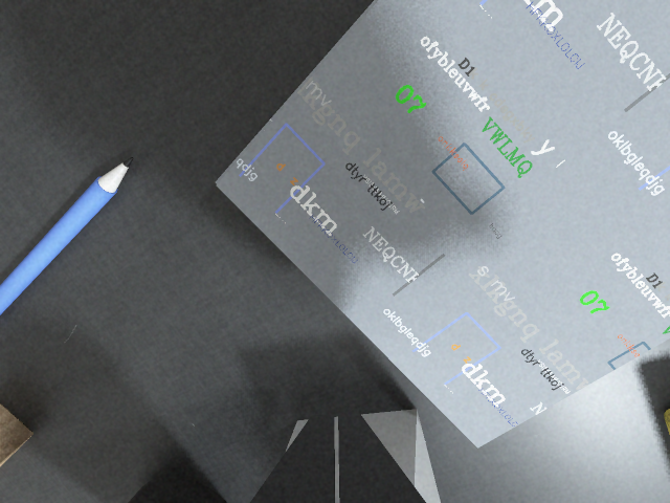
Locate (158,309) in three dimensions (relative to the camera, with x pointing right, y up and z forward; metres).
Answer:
(-0.070, -0.023, 0.176)

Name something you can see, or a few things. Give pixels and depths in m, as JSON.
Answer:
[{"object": "pen", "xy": [62, 234], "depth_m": 0.164}, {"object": "book", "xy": [482, 194], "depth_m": 0.119}]

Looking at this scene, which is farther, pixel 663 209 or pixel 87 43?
pixel 87 43

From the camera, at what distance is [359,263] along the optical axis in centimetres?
13.3

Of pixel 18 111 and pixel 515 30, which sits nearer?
pixel 515 30

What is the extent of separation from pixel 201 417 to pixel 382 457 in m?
0.114

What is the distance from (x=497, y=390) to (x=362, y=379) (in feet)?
0.166

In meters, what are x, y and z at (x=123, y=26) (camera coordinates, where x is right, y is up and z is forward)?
(-0.067, 0.071, 0.142)

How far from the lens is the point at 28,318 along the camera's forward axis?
19.1 centimetres

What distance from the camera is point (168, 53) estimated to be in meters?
0.142

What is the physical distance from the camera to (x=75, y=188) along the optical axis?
0.542 ft

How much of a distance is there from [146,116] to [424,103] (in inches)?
3.71

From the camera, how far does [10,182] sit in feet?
0.557

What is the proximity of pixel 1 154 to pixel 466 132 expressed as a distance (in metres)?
0.166

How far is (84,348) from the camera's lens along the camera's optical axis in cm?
19.1

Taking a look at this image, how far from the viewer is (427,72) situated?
0.368 feet

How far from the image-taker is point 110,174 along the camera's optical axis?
15.4cm

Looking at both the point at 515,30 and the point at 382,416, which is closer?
the point at 515,30
